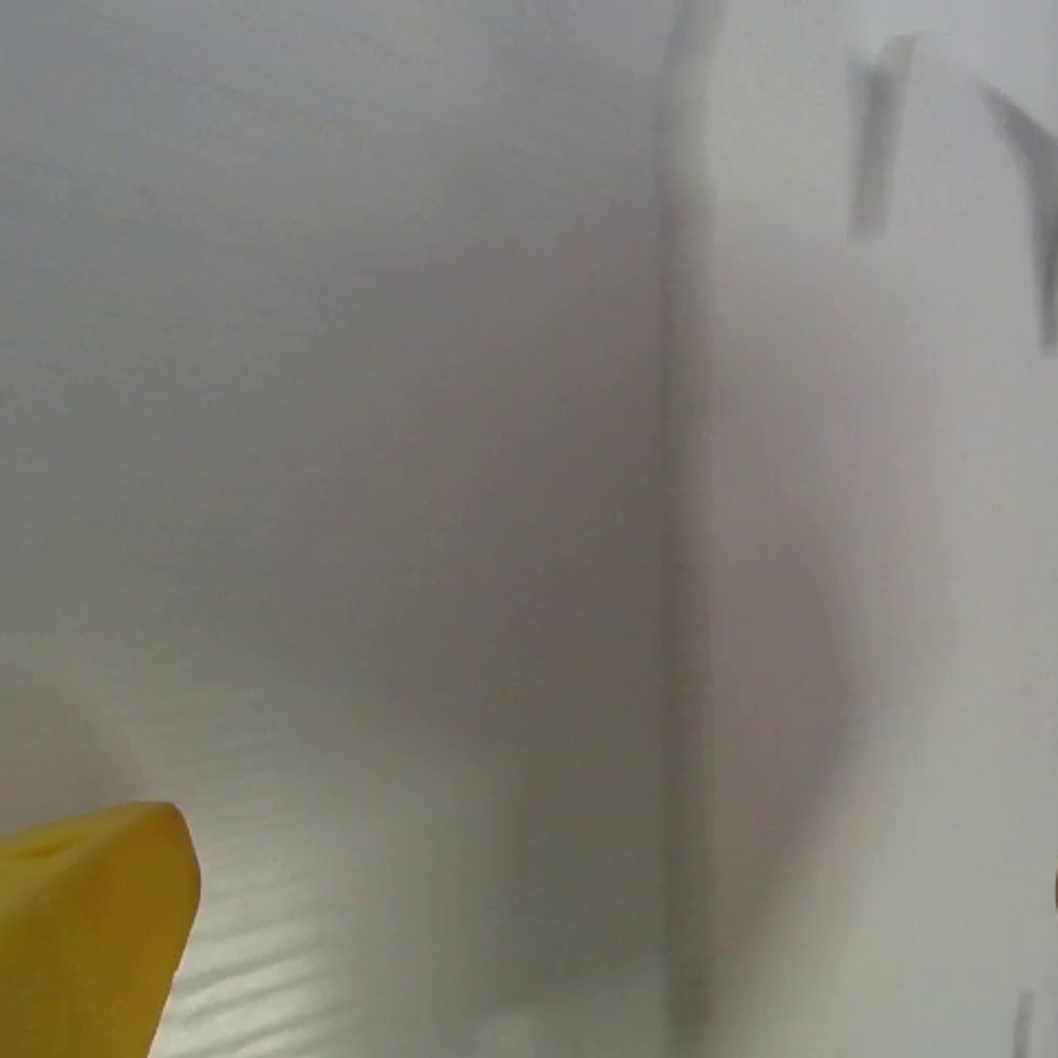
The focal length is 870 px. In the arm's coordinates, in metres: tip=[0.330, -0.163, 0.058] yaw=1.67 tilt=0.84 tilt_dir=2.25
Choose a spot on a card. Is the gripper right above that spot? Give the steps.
Card: pixel (966, 554)
Going straight down, the gripper lands at: (423, 752)
Error right in the image ≈ 0.151 m
Error up in the image ≈ 0.022 m
Image right, in the arm's axes = (cos(yaw), sin(yaw)) = (cos(1.67), sin(1.67)) = (-0.099, 0.995)
Image up, in the arm's axes = (-sin(yaw), cos(yaw)) = (-0.995, -0.099)
Move = error right * image right + error up * image up = 0.151 * (-0.099, 0.995) + 0.022 * (-0.995, -0.099) = (-0.037, 0.148) m
Goal = tip + move = (0.330, -0.163) + (-0.037, 0.148) = (0.293, -0.015) m
Length of the move = sqrt((-0.037)^2 + 0.148^2) = 0.153 m
Lined up (within 0.02 m)? 0.153 >= 0.02, so no
